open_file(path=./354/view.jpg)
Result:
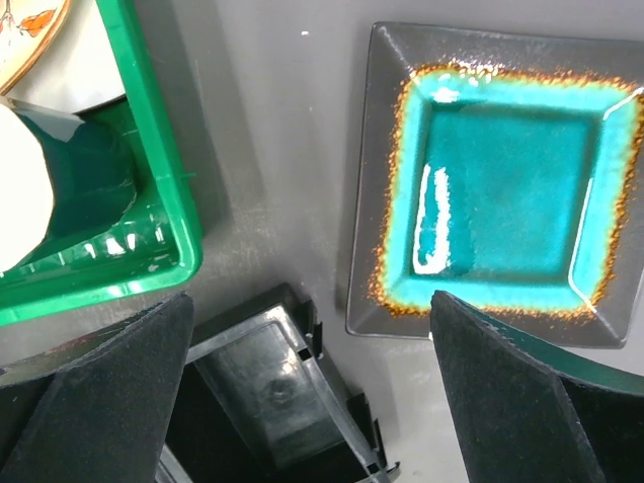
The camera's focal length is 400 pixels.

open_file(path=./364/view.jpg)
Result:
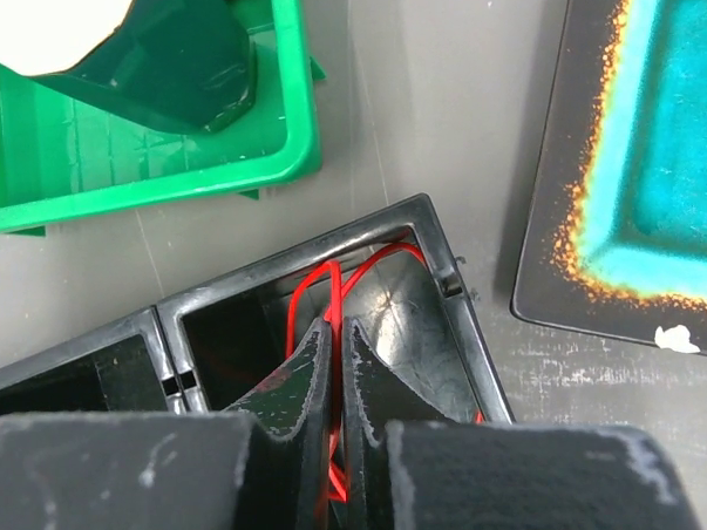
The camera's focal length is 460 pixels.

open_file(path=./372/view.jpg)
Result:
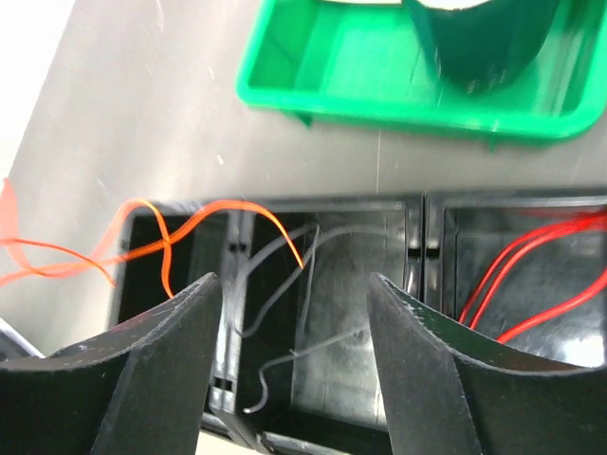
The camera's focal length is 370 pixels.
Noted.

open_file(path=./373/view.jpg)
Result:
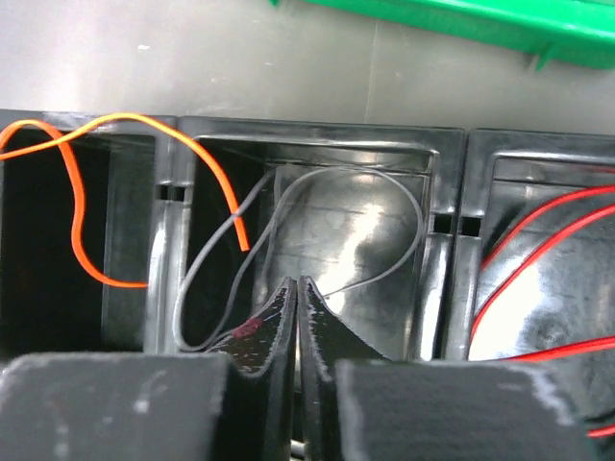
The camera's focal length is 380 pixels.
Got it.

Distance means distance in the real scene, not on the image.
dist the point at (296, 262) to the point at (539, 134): 0.148 m
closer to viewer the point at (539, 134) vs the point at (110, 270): the point at (539, 134)
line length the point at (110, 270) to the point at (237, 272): 0.120 m
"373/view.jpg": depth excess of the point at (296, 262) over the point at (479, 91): 0.033 m
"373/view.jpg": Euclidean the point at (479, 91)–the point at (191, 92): 0.180 m
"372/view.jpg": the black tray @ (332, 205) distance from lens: 0.232 m
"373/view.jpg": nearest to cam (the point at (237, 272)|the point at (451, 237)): the point at (451, 237)
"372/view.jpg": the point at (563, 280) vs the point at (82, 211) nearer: the point at (563, 280)
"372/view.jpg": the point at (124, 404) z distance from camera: 0.065 m
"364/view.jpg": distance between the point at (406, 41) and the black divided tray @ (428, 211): 0.132 m
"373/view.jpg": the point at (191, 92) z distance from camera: 0.253 m
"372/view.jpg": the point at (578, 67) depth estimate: 0.235 m
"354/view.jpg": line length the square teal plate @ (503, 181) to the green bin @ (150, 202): 0.254 m
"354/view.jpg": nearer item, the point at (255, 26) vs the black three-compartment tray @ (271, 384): the point at (255, 26)
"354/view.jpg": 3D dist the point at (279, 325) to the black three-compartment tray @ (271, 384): 0.116 m
